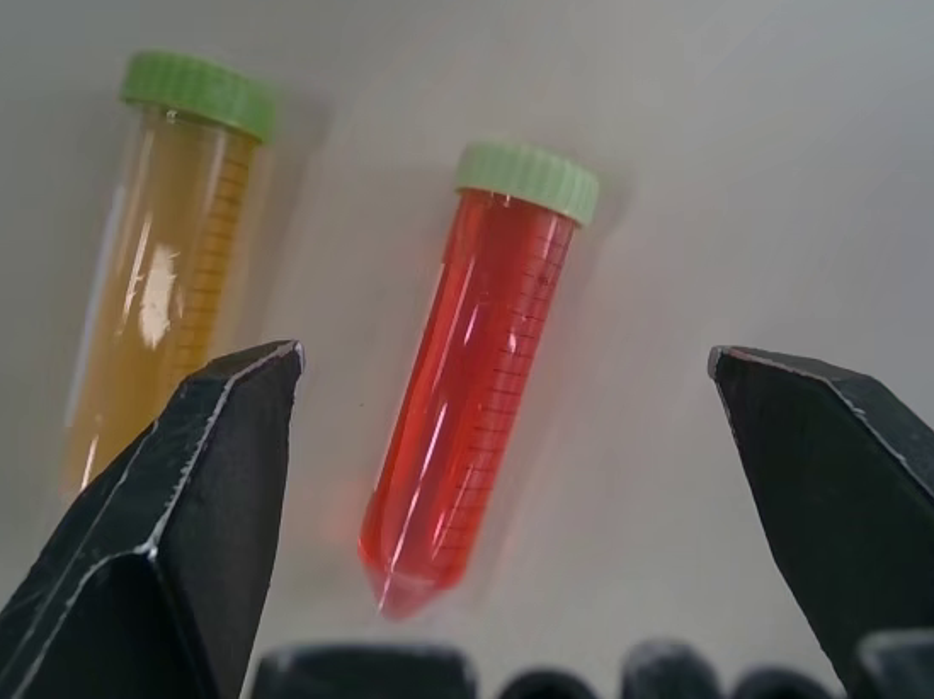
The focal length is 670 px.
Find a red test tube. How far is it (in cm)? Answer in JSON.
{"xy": [475, 395], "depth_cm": 16.2}
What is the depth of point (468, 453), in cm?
16.3
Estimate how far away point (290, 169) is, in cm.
18.7
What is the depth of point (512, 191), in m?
0.159
